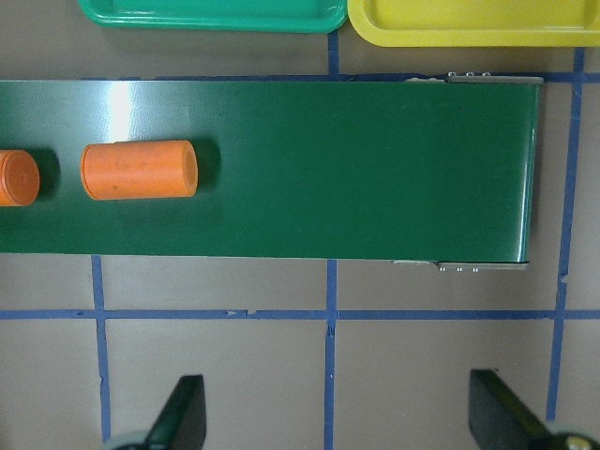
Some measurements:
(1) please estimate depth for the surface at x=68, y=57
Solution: 43 centimetres
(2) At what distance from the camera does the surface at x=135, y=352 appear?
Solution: 47 centimetres
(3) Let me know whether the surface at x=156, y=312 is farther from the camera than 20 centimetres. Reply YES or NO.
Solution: YES
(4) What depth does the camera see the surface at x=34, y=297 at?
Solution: 46 centimetres
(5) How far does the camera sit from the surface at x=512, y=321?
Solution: 46 centimetres
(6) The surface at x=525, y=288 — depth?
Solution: 45 centimetres
